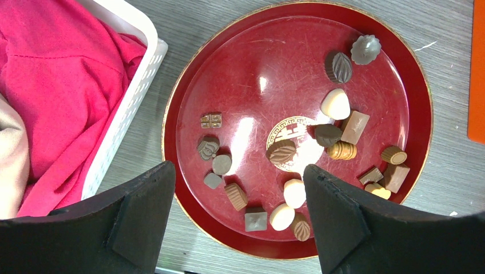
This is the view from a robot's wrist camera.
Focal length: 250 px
Q1. If horizontal pixel positions are counted from the image's right edge, is the chocolate at (354, 124)'s value larger or smaller than the gripper's?
A1. smaller

Q2. Which way should the chocolate at (354, 124) slide to get farther from the centre of the photo, right or left?
A2. right

